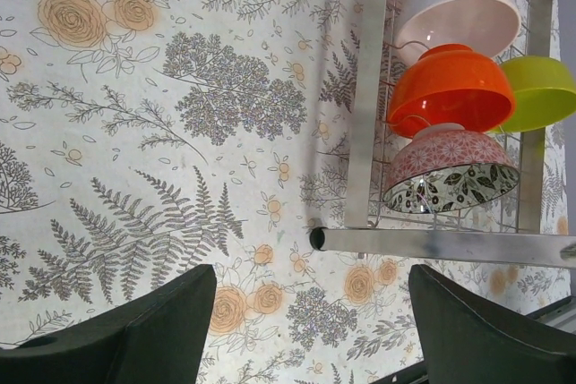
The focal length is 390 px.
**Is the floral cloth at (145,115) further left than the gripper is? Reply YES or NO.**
YES

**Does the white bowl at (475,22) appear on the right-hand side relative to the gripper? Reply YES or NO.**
YES

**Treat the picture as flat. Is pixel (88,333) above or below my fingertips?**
below

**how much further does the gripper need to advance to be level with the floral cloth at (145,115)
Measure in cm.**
16.1

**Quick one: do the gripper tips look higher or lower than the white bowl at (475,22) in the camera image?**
lower

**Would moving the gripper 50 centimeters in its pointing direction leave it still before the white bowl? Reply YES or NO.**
NO

